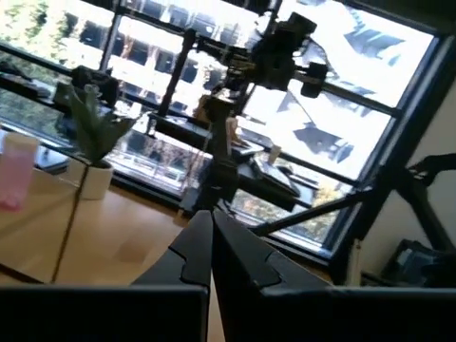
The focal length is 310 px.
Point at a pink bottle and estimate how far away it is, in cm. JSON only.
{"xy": [21, 145], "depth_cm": 24.9}
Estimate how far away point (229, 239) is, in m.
0.08
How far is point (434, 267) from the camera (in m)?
0.79
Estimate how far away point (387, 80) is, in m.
2.56
